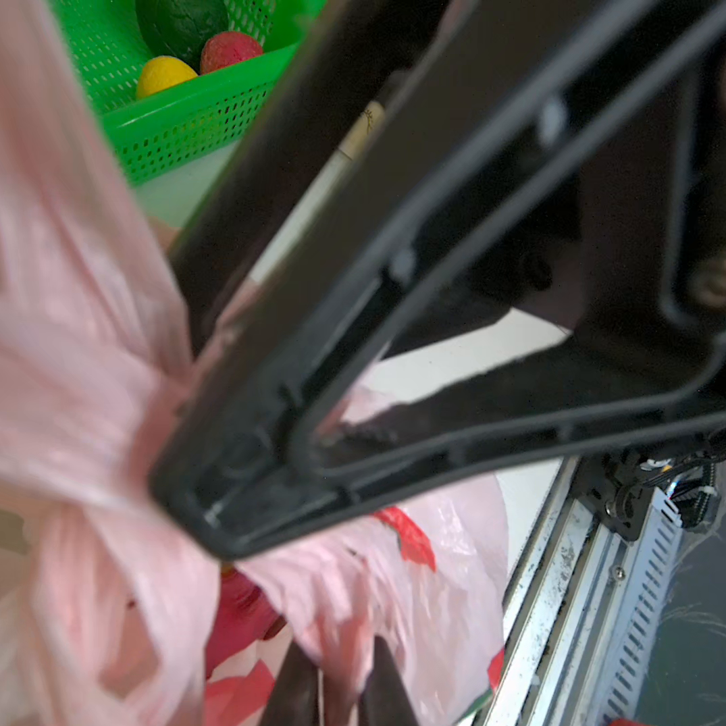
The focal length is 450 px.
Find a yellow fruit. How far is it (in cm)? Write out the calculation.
Position in the image: (159, 74)
Edge pixels: (137, 82), (185, 63)
Span in pixels = √((185 − 137)² + (82 − 63)²) = 52 px
Physical span ≈ 3.5 cm
Distance = focal length × physical span / span in pixels = 450 × 3.5 / 52 = 30.3 cm
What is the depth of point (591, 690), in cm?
33.7
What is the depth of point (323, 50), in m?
0.06
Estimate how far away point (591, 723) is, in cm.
32.9
